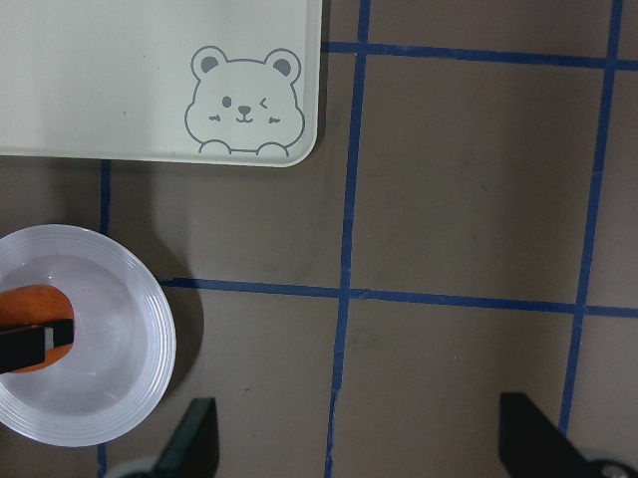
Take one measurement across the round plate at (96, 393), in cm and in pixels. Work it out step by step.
True size ≈ 21.6 cm
Opposite edges: (87, 230), (87, 444)
Apparent size = 444 − 230 = 214 px
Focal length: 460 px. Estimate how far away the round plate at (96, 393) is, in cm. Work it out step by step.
Distance from the camera = focal length × true size / apparent size = 460 × 21.6 / 214 = 46.4 cm
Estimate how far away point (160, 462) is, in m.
0.112
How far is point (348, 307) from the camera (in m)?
0.469
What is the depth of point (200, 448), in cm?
12.8
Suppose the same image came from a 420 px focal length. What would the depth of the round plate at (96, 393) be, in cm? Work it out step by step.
Distance from the camera = focal length × true size / apparent size = 420 × 21.6 / 214 = 42.4 cm
